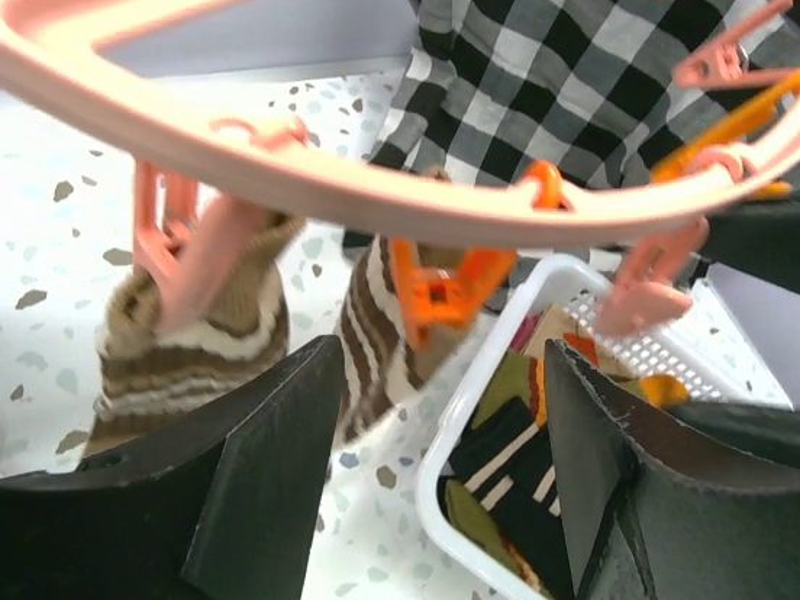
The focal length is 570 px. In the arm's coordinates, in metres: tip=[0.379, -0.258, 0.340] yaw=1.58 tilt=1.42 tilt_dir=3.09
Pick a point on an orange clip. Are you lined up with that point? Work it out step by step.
Orange clip: pixel (755, 113)
Spot straight below the gripper: (273, 516)
Offset right in the image ≈ 0.089 m
Offset up in the image ≈ 0.079 m
Image right, in the arm's axes = (cos(yaw), sin(yaw)) = (cos(1.58), sin(1.58)) = (-0.009, 1.000)
Image up, in the arm's axes = (-sin(yaw), cos(yaw)) = (-1.000, -0.009)
Move = offset right · image right + offset up · image up = 0.089 · (-0.009, 1.000) + 0.079 · (-1.000, -0.009) = (-0.080, 0.088) m
New position = tip + move = (0.379, -0.258) + (-0.080, 0.088) = (0.299, -0.170) m
Length of the move = √((-0.080)² + 0.088²) = 0.119 m
Lined up (within 0.02 m)? 0.119 ≥ 0.02, so no
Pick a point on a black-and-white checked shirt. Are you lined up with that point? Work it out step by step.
Black-and-white checked shirt: pixel (548, 48)
Spot straight below the gripper: (273, 516)
Offset right in the image ≈ 0.154 m
Offset up in the image ≈ 0.386 m
Image right, in the arm's axes = (cos(yaw), sin(yaw)) = (cos(1.58), sin(1.58)) = (-0.009, 1.000)
Image up, in the arm's axes = (-sin(yaw), cos(yaw)) = (-1.000, -0.009)
Move = offset right · image right + offset up · image up = 0.154 · (-0.009, 1.000) + 0.386 · (-1.000, -0.009) = (-0.387, 0.151) m
New position = tip + move = (0.379, -0.258) + (-0.387, 0.151) = (-0.008, -0.107) m
Length of the move = √((-0.387)² + 0.151²) = 0.415 m
Lined up (within 0.02 m)? 0.415 ≥ 0.02, so no
